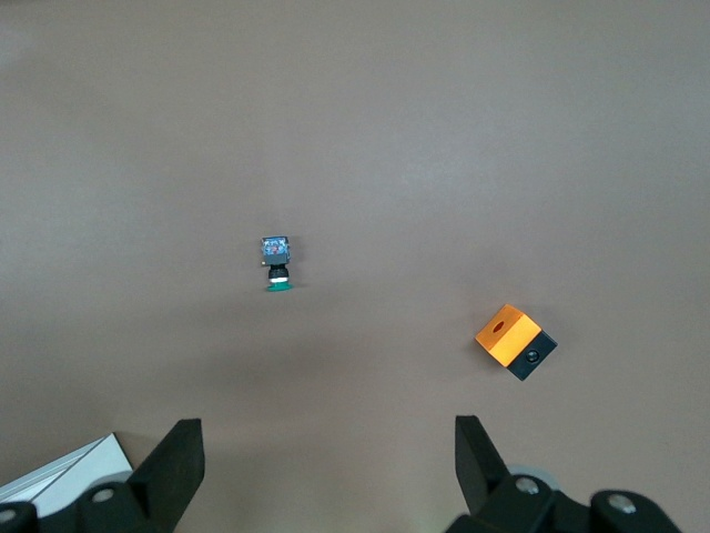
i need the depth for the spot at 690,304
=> 64 centimeters
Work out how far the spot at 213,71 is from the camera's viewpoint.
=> 61 centimeters
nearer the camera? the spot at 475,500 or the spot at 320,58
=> The spot at 475,500
